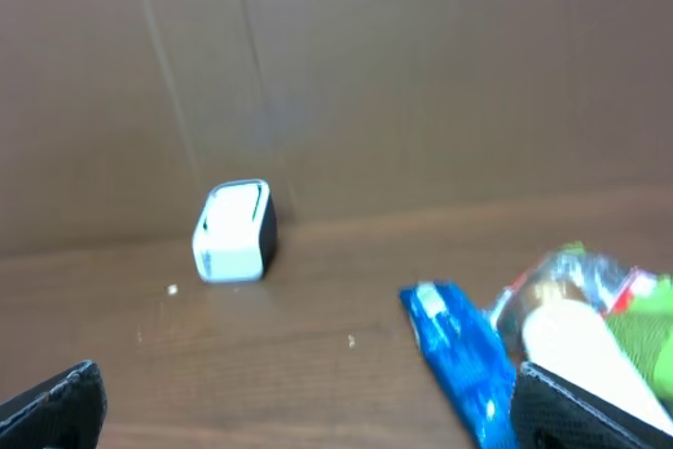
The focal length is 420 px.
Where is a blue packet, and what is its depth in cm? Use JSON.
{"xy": [457, 338], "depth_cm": 32.3}
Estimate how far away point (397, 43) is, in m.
0.526
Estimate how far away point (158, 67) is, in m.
0.600
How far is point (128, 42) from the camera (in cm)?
59.2
